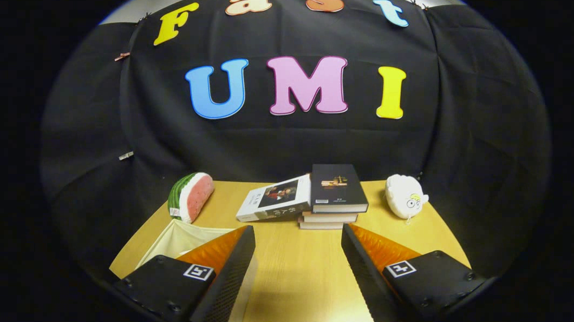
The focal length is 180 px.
Which is more close to camera, the surface at (403, 200) or the surface at (224, 217)?
=> The surface at (403, 200) sits closer.
Which is more close to camera, the surface at (314, 48) or the surface at (231, 143)?
=> The surface at (314, 48) sits closer.
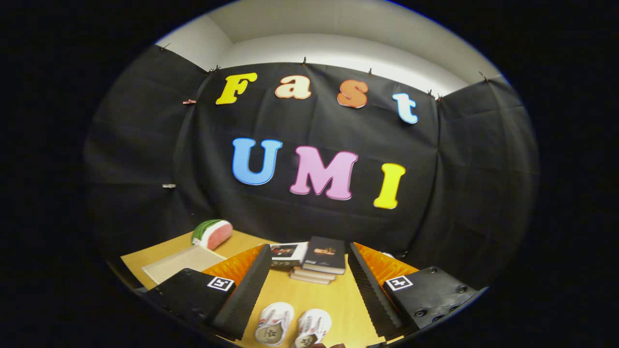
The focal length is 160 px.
Which is more close to camera, the surface at (236, 215) or the surface at (329, 279)?
=> The surface at (329, 279) sits closer.
